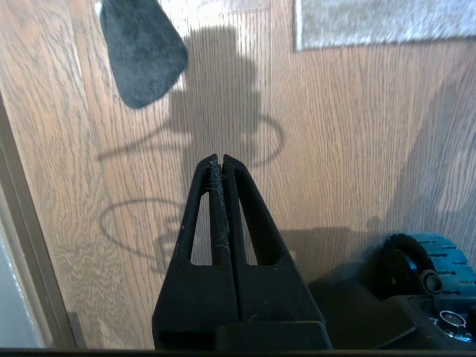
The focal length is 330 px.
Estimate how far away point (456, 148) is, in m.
0.471
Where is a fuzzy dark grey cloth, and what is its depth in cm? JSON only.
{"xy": [145, 43], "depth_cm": 36.7}
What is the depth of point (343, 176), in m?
0.490
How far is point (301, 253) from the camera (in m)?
0.542
